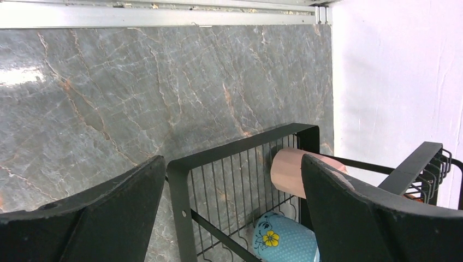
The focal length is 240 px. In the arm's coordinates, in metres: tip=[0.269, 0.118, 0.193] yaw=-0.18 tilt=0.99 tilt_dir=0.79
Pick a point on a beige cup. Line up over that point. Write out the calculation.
Beige cup: at (285, 171)
Spot straight below the gripper: (133, 133)
Error right in the image ≈ 0.226 m
Error up in the image ≈ -0.081 m
Image right, in the arm's axes = (cos(yaw), sin(yaw)) = (cos(-0.18), sin(-0.18)) = (0.984, -0.179)
Image up, in the arm's axes = (-sin(yaw), cos(yaw)) = (0.179, 0.984)
Move = error right × image right + error up × image up = 0.226 × (0.984, -0.179) + (-0.081) × (0.179, 0.984) = (0.208, -0.120) m
Target = tip + move = (0.269, 0.118) + (0.208, -0.120) = (0.477, -0.002) m
Length of the move = √(0.208² + (-0.120)²) = 0.240 m
Lined up before the move (within 0.02 m)? 0.240 ≥ 0.02, so no
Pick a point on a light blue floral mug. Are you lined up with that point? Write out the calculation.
Light blue floral mug: at (283, 239)
Spot straight below the gripper: (133, 133)
Error right in the image ≈ 0.202 m
Error up in the image ≈ -0.187 m
Image right, in the arm's axes = (cos(yaw), sin(yaw)) = (cos(-0.18), sin(-0.18)) = (0.984, -0.179)
Image up, in the arm's axes = (-sin(yaw), cos(yaw)) = (0.179, 0.984)
Move = error right × image right + error up × image up = 0.202 × (0.984, -0.179) + (-0.187) × (0.179, 0.984) = (0.165, -0.220) m
Target = tip + move = (0.269, 0.118) + (0.165, -0.220) = (0.434, -0.102) m
Length of the move = √(0.165² + (-0.220)²) = 0.275 m
Lined up (within 0.02 m)? 0.275 ≥ 0.02, so no
